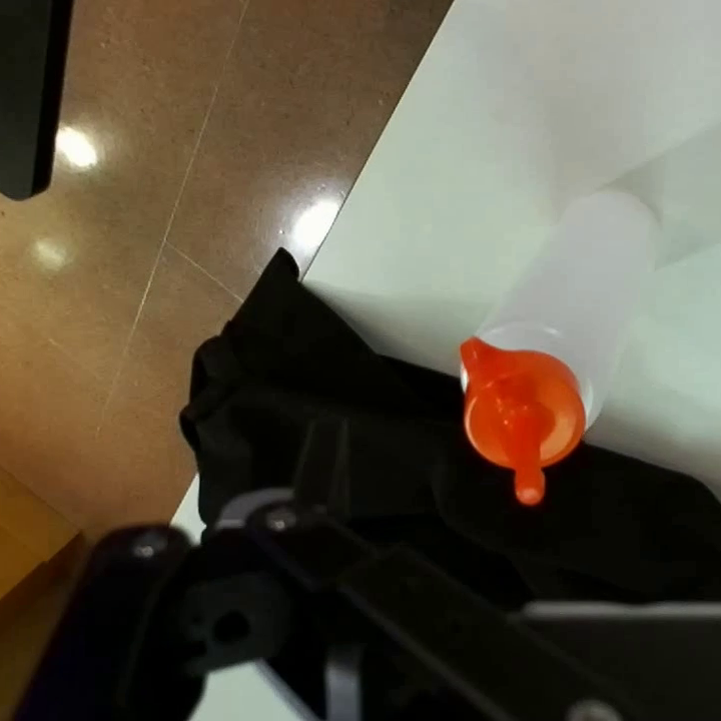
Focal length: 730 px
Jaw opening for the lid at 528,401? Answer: Something like 42 mm.
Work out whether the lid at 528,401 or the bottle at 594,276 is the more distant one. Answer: The more distant is the bottle.
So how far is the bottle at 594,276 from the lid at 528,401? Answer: roughly 82 mm
